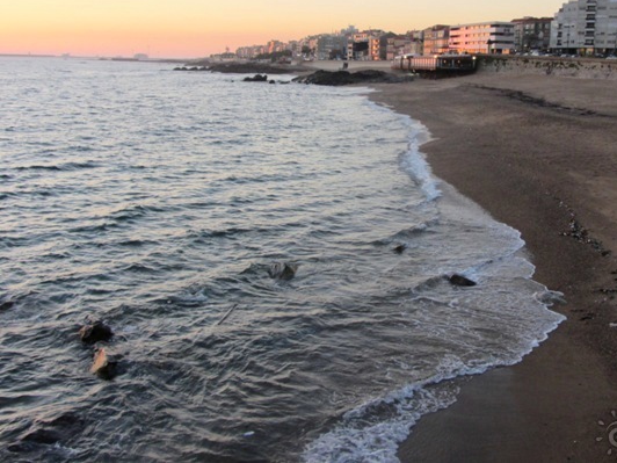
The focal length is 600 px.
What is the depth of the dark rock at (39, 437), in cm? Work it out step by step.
Opposite edges: (22, 438), (60, 438)
Actual span ~ 37.8 cm
Span in the image = 60 - 22 = 38 px
Depth = focal length * actual span / span in the image = 600 * 37.8 / 38 = 596.8 cm
